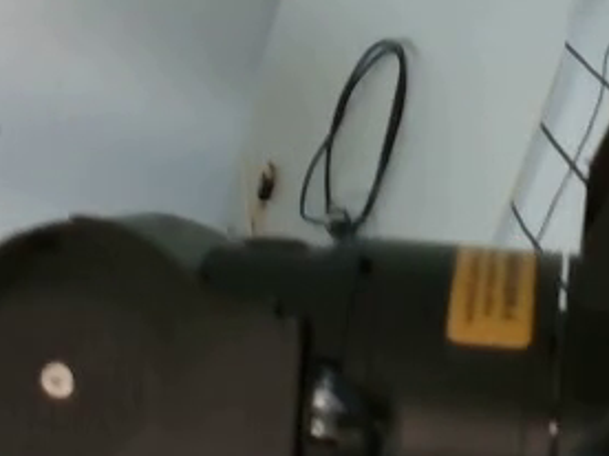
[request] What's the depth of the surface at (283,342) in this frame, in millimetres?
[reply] Depth: 258mm.
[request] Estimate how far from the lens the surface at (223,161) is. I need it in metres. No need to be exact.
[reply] Its depth is about 1.46m.
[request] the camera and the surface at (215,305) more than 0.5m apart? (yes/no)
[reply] No
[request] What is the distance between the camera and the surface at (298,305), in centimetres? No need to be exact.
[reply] 26cm.
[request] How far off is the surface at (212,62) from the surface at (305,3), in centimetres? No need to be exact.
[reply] Estimated: 34cm.
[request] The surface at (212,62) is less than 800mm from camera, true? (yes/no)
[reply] No
